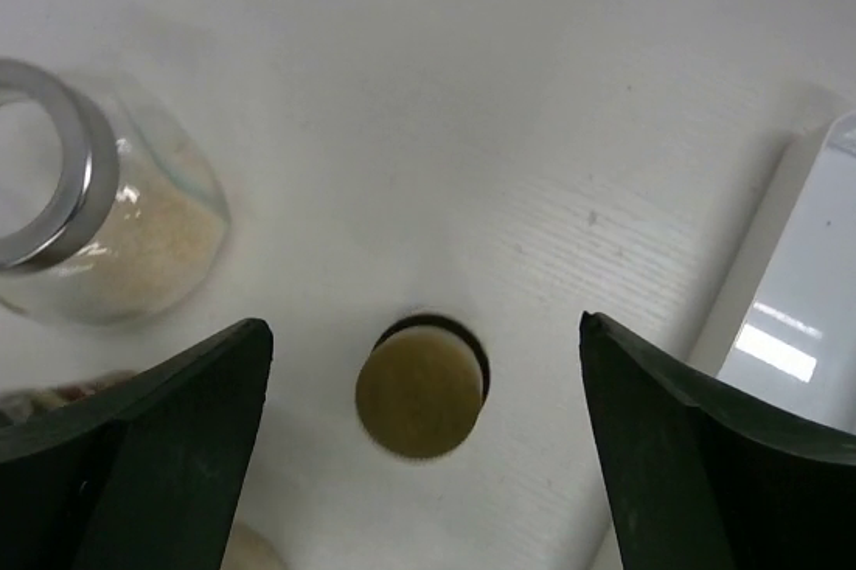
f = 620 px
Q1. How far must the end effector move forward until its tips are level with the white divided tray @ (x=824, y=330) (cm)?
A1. 7.0 cm

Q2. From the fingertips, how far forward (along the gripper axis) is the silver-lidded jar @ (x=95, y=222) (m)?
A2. 0.052 m

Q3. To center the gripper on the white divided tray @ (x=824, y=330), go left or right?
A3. right

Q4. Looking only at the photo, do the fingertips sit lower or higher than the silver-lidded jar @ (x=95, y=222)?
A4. lower

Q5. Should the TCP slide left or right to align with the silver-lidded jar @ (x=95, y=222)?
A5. left

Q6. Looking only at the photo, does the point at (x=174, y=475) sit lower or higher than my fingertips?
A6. lower

